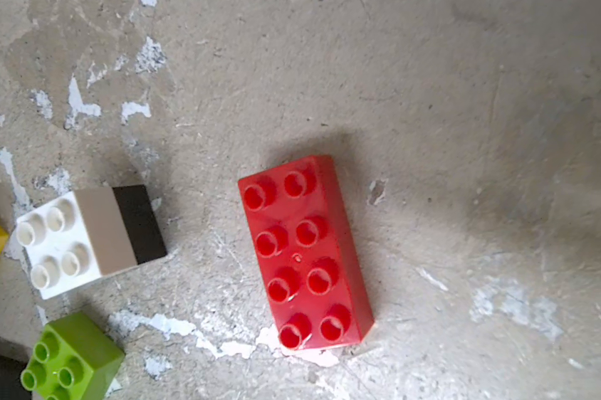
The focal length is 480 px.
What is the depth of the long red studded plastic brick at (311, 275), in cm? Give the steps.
True size ≈ 6.2 cm
Edges: (283, 165), (330, 347)
Size in the image = √((330 - 283)² + (347 - 165)²) = 188 px
Distance = focal length · true size / size in the image = 480 · 6.2 / 188 = 15.8 cm
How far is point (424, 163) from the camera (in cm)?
17.2
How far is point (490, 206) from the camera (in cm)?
16.6
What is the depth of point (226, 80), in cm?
19.4
